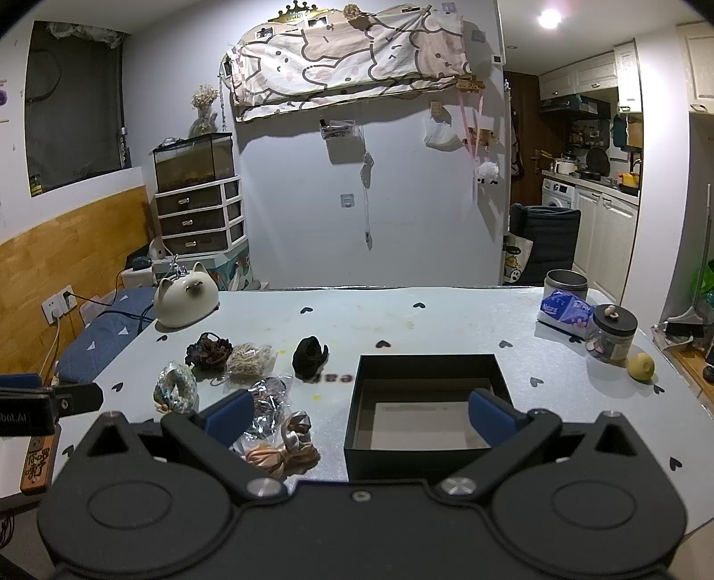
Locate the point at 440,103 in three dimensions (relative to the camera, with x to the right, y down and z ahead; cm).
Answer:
(29.5, -79.9, 108.1)

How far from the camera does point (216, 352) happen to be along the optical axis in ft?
1.76

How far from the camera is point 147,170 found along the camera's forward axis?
1.28 m

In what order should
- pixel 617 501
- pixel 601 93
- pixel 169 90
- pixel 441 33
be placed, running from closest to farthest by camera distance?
pixel 617 501, pixel 441 33, pixel 169 90, pixel 601 93

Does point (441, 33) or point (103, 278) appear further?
point (103, 278)

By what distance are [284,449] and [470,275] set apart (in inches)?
48.30

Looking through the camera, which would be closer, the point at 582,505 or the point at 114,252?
the point at 582,505

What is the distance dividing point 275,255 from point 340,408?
112.5 cm

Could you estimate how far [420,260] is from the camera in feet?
4.60

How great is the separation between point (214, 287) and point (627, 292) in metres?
2.25

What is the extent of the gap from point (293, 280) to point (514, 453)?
4.883ft

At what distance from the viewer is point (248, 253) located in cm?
144.0

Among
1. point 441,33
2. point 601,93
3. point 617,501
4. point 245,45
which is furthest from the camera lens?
point 601,93

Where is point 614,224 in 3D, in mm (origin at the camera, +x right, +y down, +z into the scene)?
(1703, -582, 1739)

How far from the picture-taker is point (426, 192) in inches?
50.03

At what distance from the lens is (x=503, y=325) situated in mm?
644

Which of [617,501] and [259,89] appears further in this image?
[259,89]

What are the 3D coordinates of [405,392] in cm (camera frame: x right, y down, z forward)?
(6.2, 12.5, 48.8)

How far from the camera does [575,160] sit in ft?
8.26

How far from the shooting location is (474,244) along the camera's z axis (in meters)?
1.35

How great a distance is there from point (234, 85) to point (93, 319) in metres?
1.06

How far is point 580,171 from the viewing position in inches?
88.35

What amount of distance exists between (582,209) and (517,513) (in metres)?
2.86
